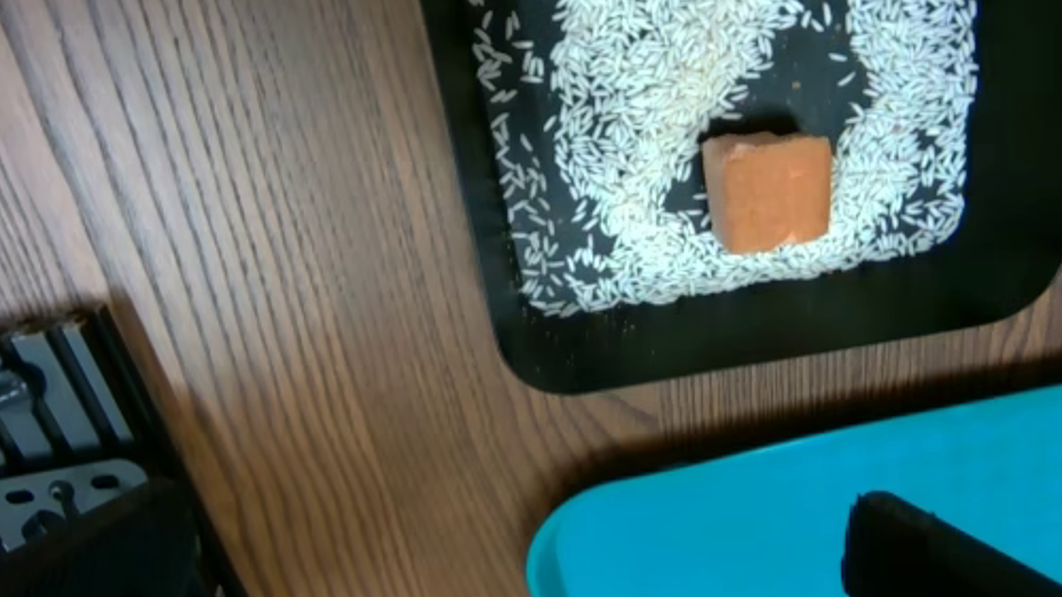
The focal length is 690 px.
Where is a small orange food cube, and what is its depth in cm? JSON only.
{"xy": [765, 168], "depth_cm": 22.1}
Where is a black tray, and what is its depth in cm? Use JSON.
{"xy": [950, 290], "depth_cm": 26.2}
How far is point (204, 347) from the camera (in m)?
0.269
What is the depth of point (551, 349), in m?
0.265
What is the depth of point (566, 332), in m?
0.266
